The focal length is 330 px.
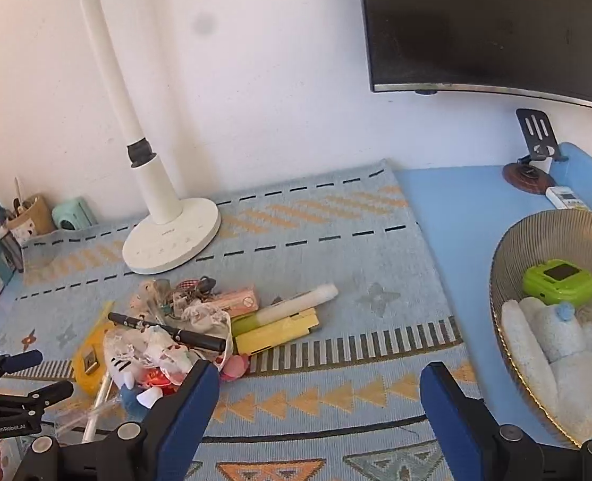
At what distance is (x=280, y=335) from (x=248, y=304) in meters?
0.041

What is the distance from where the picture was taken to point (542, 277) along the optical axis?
22.5 centimetres

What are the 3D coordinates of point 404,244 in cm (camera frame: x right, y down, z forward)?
(12.2, 0.3, 35.8)

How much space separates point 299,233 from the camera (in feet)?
1.342

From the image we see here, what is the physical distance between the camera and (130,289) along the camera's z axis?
0.395m

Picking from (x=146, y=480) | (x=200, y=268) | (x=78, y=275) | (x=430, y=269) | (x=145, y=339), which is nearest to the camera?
(x=146, y=480)

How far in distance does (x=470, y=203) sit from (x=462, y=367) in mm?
253

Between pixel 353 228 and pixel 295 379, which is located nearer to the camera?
pixel 295 379

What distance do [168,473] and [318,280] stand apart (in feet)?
0.941

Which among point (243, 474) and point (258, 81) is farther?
point (258, 81)

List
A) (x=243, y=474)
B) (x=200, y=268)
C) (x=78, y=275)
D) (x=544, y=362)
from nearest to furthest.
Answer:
(x=544, y=362) → (x=243, y=474) → (x=200, y=268) → (x=78, y=275)

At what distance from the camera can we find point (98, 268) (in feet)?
1.490

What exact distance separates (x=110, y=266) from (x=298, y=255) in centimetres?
29.9

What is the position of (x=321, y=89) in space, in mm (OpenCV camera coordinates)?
(32, -211, 421)

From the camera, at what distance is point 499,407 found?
19.3 centimetres

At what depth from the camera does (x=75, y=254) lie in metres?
0.509

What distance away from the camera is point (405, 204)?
16.11 inches

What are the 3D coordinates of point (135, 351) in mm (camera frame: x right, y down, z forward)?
(-136, 88, 239)

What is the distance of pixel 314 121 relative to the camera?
452 millimetres

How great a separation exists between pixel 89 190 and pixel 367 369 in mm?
552

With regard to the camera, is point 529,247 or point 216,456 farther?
point 529,247

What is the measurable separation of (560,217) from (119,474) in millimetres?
376

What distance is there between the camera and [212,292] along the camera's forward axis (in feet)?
1.177
